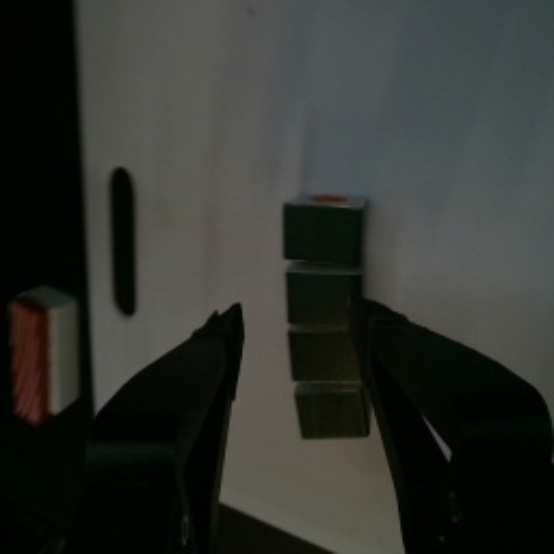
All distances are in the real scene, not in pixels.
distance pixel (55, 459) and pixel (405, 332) Close to 31.7 centimetres.
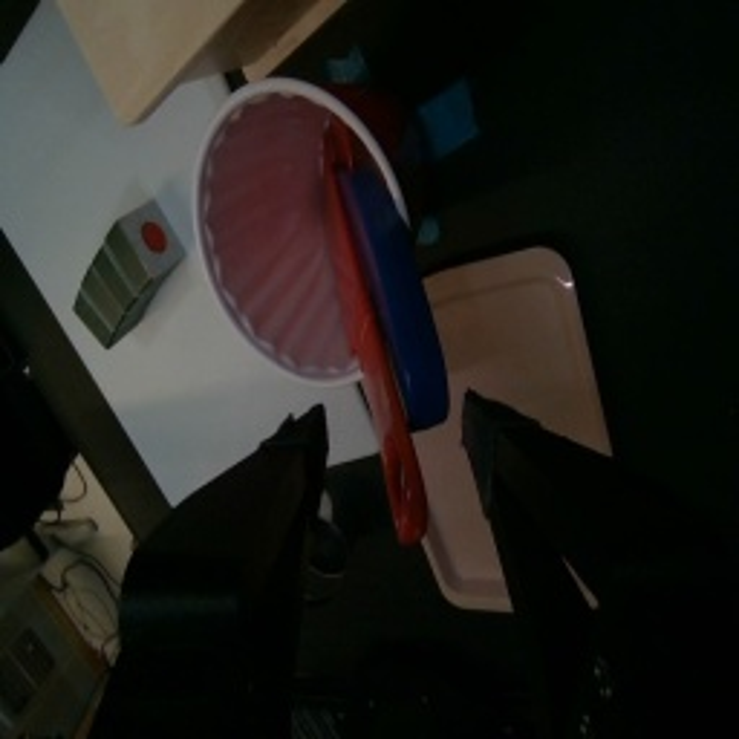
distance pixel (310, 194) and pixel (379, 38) Close to 7.3 centimetres.
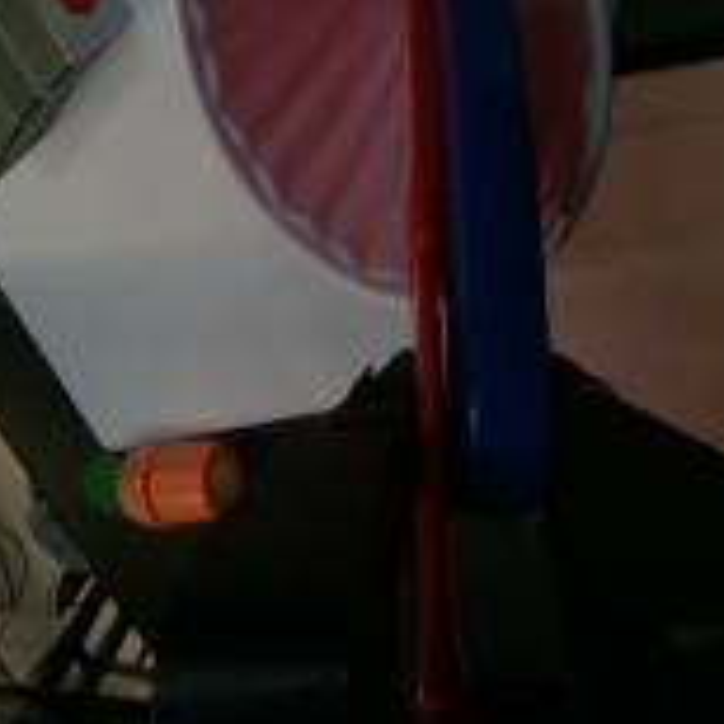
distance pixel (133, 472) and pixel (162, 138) Close to 17.4 centimetres.
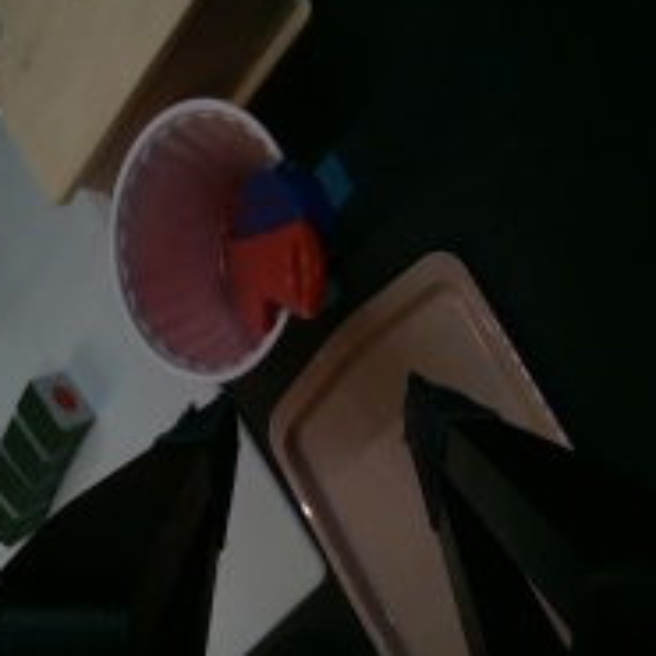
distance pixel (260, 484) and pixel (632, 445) Close to 22.1 centimetres.
